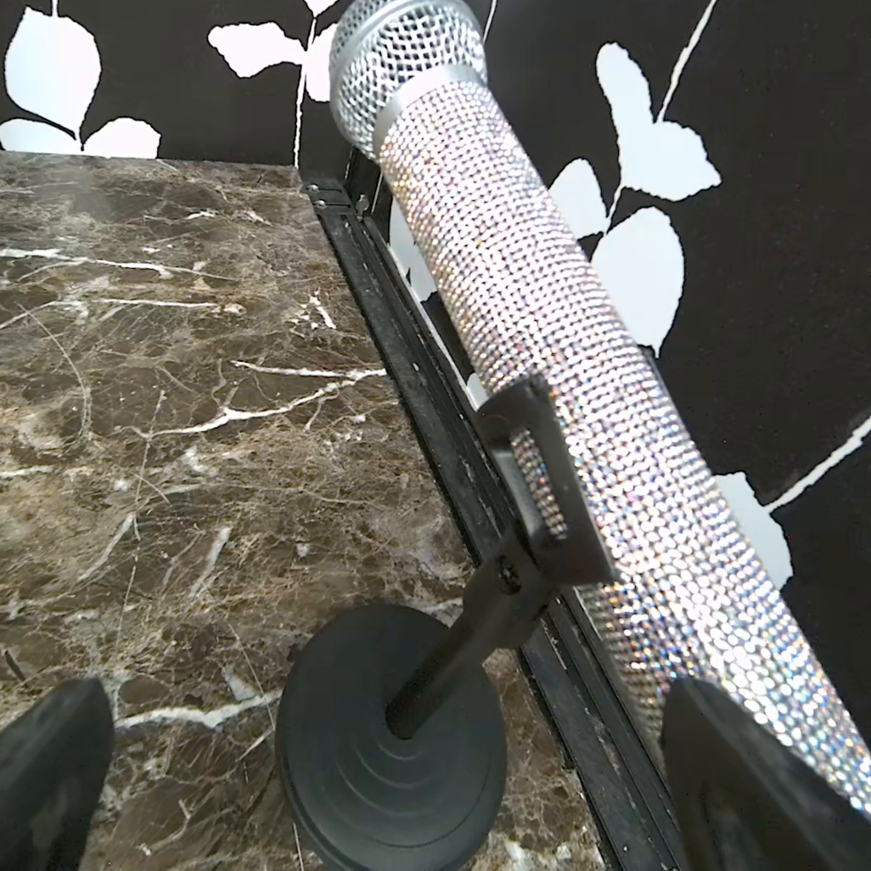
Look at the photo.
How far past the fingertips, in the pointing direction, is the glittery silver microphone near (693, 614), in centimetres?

About 2.3 cm, forward only.

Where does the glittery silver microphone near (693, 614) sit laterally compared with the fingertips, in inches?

Best guess: 2.6 in right.

